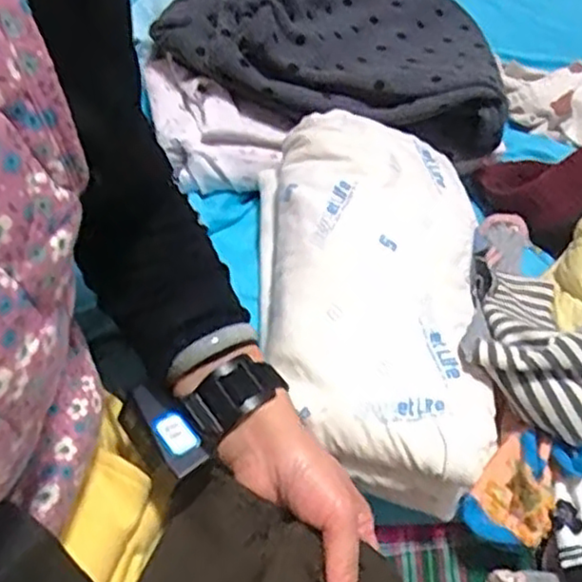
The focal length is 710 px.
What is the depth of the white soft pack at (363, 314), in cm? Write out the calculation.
Edge pixels: (355, 114), (391, 503)
Actual size: about 30.7 cm
Size in pixels = sqrt((391 - 355)^2 + (503 - 114)^2) = 391 px
Distance = focal length * actual size / size in pixels = 710 * 30.7 / 391 = 55.7 cm
